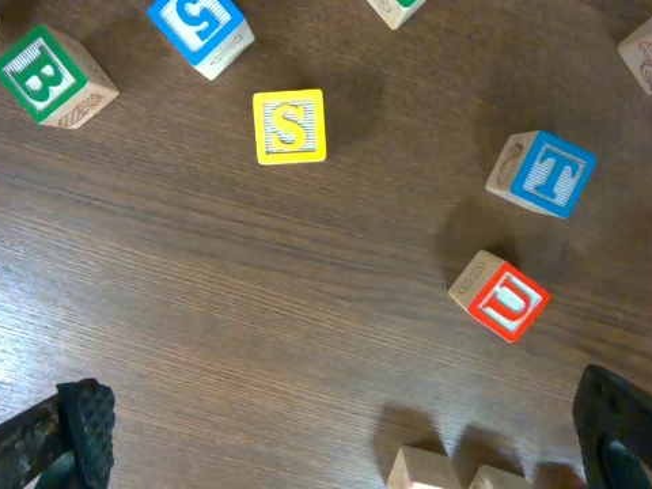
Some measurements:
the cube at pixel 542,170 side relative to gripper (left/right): Right
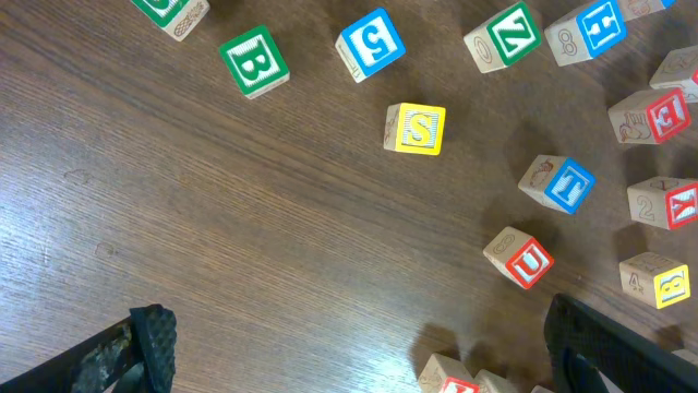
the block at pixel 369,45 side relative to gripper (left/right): Right
